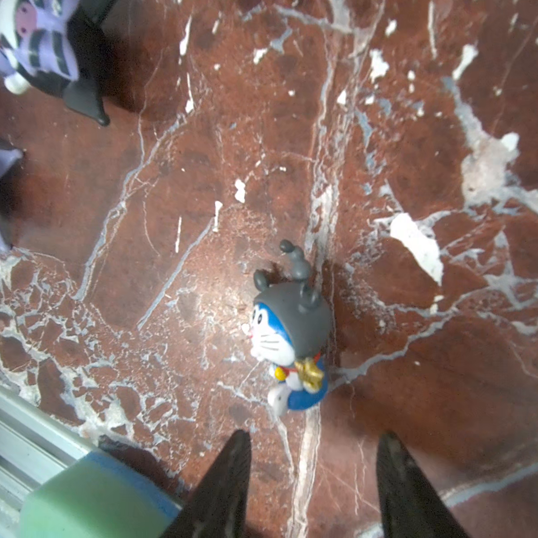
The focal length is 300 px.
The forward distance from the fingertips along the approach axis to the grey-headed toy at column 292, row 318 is 0.8 inches.
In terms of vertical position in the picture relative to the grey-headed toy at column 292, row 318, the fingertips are further down.
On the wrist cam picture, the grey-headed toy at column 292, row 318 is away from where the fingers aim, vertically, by 1.2 inches up.
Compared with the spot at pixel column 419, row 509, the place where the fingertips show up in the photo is higher.
